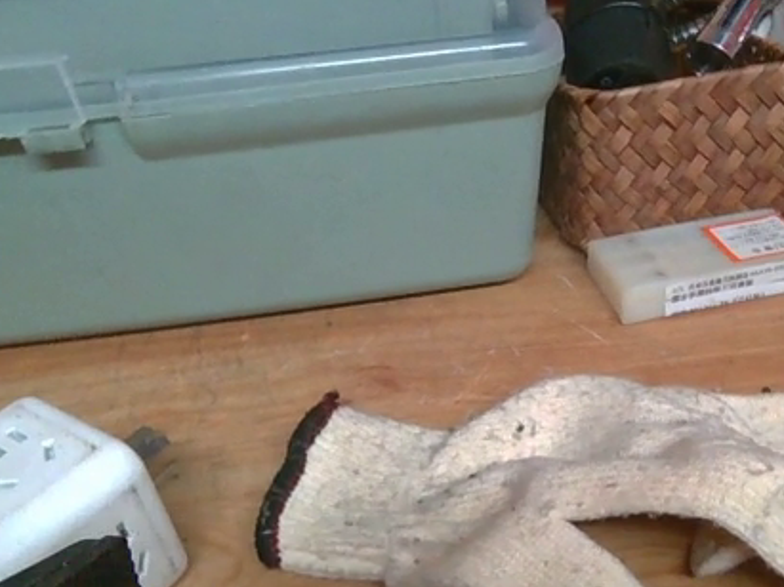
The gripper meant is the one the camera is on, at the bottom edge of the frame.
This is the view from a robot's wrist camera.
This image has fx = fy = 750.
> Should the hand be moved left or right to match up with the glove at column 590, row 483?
Right, as far as I can tell.
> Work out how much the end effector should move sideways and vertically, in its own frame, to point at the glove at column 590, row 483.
Move the gripper 26 mm right and 58 mm down.
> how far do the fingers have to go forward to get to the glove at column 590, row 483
The glove at column 590, row 483 is 91 mm ahead.
